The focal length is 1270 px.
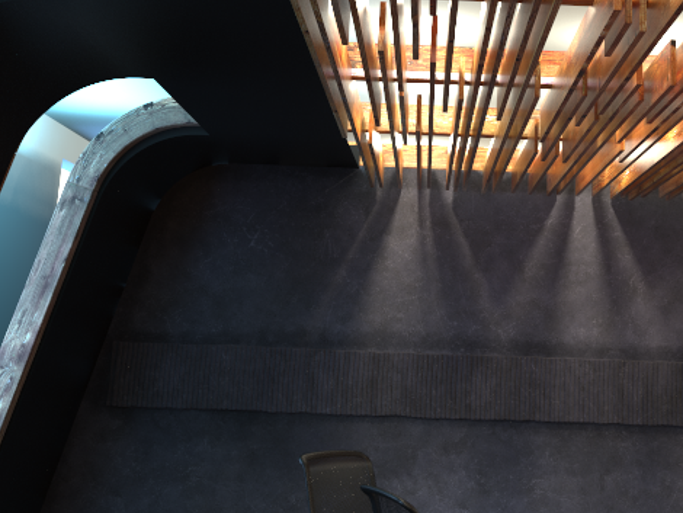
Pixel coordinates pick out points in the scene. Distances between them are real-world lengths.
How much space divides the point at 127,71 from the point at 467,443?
14.3 ft

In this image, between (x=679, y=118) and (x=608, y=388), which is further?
(x=608, y=388)

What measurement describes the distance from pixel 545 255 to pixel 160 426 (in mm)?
3032

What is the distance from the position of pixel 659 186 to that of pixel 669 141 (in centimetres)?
165

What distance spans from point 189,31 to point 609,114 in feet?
7.07

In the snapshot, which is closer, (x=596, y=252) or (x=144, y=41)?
(x=144, y=41)

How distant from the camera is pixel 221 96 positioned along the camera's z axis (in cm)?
689

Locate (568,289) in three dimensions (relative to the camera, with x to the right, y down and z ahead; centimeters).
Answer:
(169, 25, 958)

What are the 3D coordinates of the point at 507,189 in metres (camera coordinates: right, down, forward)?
(1.25, -0.49, 9.66)

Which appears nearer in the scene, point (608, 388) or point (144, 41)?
point (144, 41)

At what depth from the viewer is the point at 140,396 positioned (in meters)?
9.70

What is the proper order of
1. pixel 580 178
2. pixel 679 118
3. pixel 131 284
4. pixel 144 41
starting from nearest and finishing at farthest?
pixel 144 41 → pixel 679 118 → pixel 580 178 → pixel 131 284

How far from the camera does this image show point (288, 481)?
31.6 ft

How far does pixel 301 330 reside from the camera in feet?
31.8

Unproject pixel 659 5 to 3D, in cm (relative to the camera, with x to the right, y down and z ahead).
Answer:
(115, -90, 449)

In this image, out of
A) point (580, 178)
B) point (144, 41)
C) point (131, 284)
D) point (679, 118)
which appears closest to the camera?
point (144, 41)

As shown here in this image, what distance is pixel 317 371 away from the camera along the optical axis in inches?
379

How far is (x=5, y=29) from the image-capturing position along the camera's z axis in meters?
5.30

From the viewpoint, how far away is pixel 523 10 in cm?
469

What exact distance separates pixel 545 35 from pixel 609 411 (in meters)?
5.36

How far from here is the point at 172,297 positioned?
976cm

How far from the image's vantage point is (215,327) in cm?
973

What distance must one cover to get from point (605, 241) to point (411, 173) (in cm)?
154
